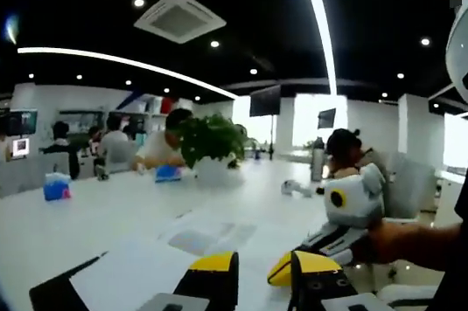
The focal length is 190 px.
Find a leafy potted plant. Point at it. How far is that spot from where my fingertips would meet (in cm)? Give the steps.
Where the fingertips would meet: pixel (257, 247), depth ≈ 12.4 cm
Leafy potted plant: pixel (213, 141), depth ≈ 70.6 cm
Ahead = object depth - fingertip depth = 70.6 - 12.4 = 58.2 cm
Right of the fingertips ≈ -18.9 cm
Down from the fingertips ≈ -18.4 cm
Total distance = sqrt(ahead^2 + right^2 + down^2) = sqrt(58.2^2 + (-18.9)^2 + (-18.4)^2) = 63.9 cm
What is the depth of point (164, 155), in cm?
119.1
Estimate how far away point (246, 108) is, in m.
5.606
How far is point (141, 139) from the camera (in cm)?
335.2
